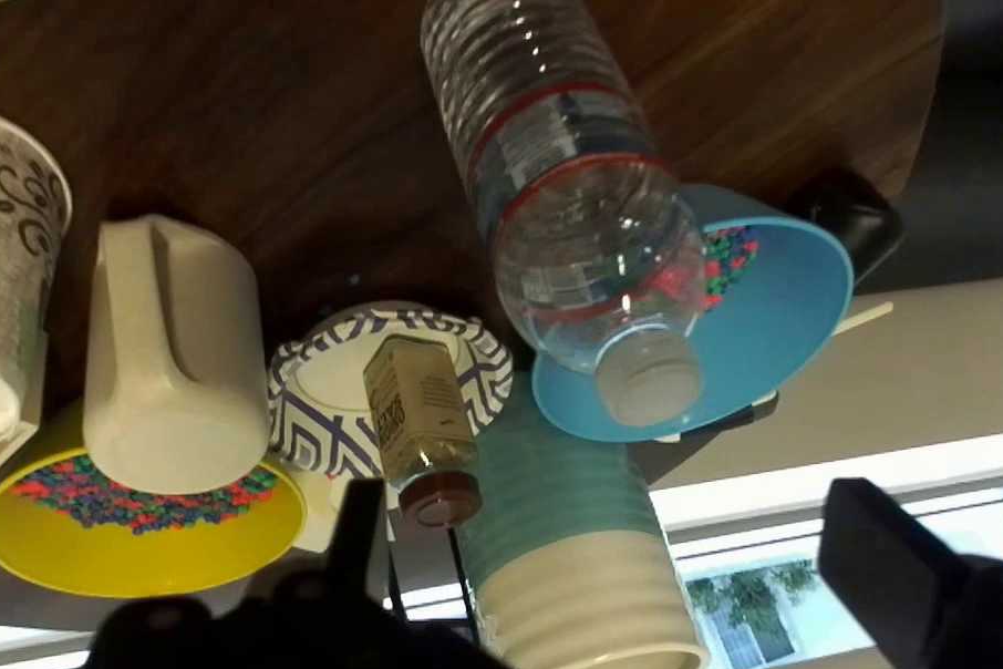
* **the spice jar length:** 105mm
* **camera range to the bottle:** 247mm
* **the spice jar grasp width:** 52mm
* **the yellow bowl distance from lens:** 535mm
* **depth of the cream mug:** 345mm
